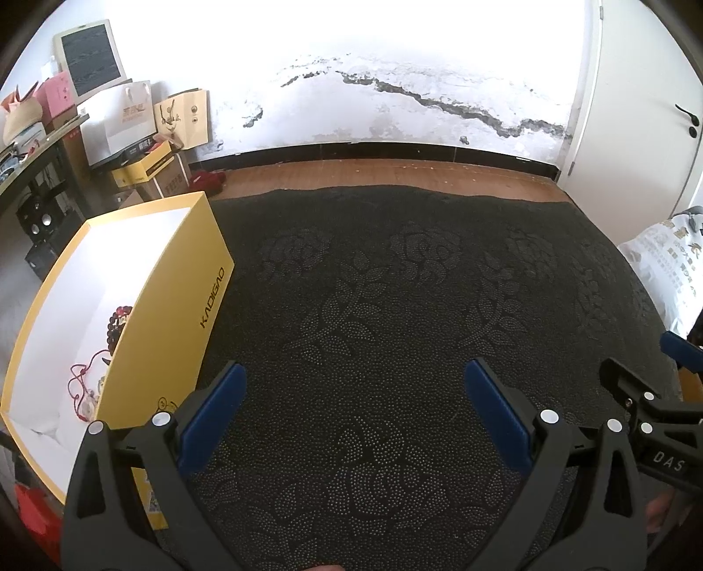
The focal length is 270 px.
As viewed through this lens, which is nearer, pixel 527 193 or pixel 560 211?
pixel 560 211

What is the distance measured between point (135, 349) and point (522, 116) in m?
1.87

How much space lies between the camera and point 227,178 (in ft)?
4.58

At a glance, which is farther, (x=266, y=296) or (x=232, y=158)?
(x=232, y=158)

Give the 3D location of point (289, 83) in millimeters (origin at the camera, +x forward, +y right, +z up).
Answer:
(1093, -329, 1060)

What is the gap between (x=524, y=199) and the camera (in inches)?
47.96

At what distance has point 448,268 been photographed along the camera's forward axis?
0.982 feet

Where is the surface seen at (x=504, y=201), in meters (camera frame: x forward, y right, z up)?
(0.398, 0.263, 0.146)

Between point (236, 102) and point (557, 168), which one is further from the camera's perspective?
point (557, 168)

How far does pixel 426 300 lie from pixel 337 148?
4.558 ft

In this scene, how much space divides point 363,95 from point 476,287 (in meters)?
1.34

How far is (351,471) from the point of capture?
0.17 metres

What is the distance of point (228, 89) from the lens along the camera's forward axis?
3.509 feet

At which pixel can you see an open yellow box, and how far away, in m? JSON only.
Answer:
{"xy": [175, 307], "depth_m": 0.187}

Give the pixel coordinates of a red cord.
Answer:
(81, 387)

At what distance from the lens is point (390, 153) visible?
1417mm

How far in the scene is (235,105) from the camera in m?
1.15

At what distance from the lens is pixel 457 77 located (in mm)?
1042

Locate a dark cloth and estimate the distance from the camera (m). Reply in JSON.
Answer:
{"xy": [395, 307], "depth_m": 0.268}

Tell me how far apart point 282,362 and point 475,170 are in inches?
62.82
